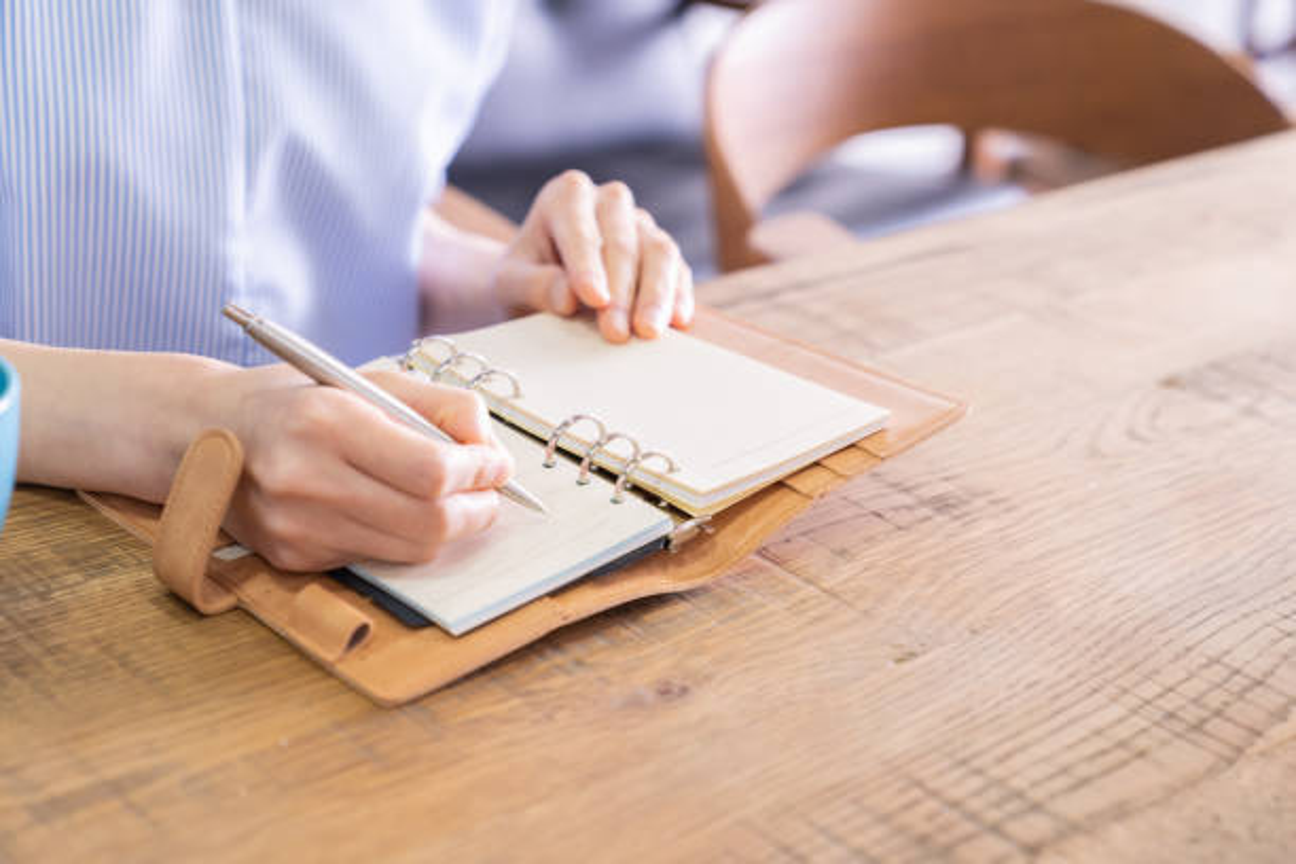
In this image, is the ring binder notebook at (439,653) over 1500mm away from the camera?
nope

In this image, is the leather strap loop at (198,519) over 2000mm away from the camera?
nope

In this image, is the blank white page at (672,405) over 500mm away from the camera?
yep

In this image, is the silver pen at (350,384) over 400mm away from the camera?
yep

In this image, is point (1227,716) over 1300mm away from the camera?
nope

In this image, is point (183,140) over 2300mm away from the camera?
nope

